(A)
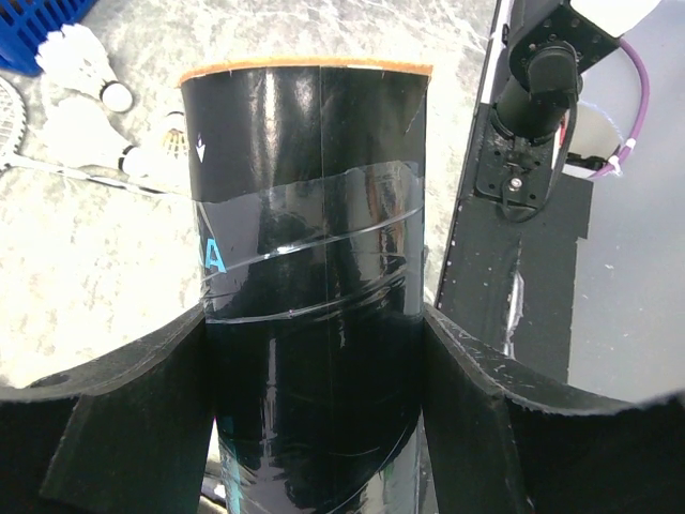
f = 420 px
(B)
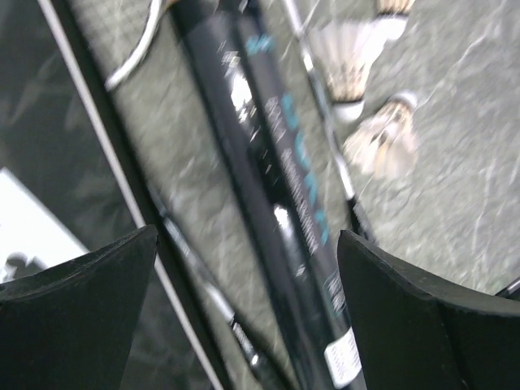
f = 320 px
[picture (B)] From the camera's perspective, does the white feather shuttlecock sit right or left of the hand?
right

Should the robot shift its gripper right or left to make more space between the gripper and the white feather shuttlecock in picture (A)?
right

